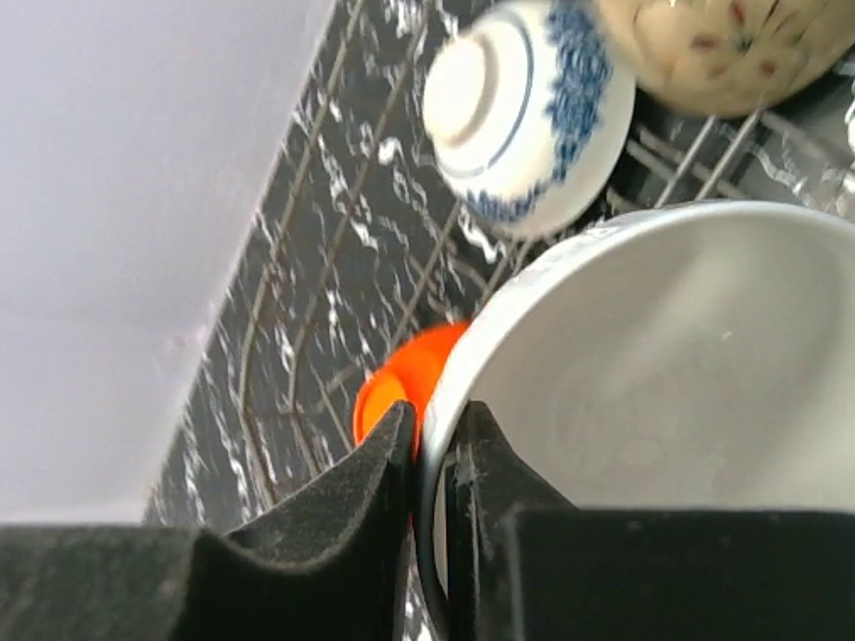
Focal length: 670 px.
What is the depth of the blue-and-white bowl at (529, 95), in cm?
29.6
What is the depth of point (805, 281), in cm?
15.7
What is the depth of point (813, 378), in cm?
17.4
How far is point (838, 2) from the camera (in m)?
0.202
